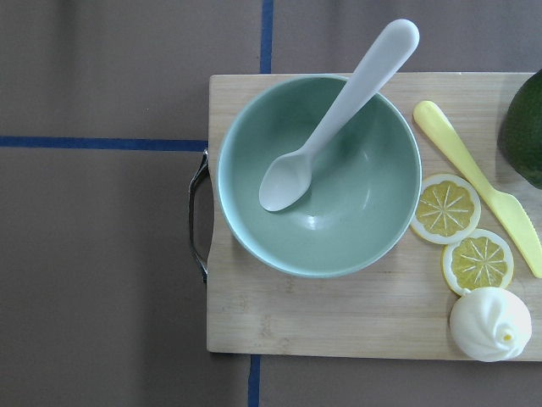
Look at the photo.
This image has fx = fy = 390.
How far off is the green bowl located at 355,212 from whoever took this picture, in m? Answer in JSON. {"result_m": 0.301}
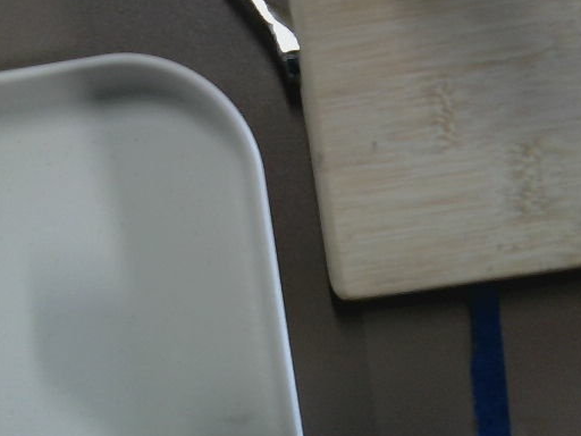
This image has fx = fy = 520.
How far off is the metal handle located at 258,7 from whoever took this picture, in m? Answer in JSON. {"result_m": 0.136}
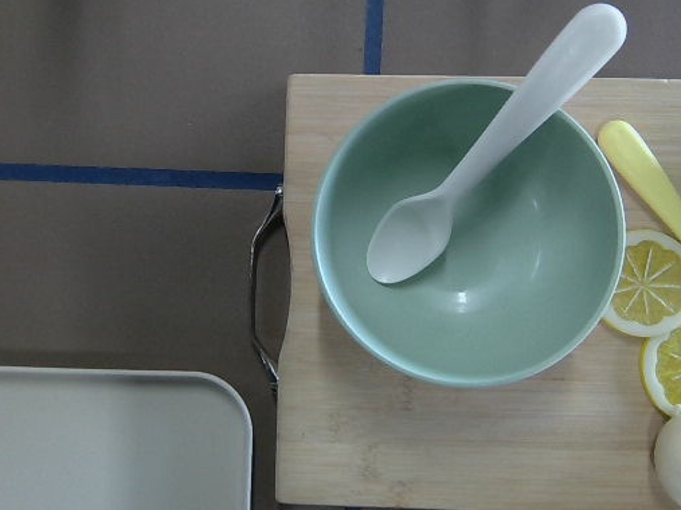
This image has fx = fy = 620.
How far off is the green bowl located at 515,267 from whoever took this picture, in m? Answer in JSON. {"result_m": 0.316}
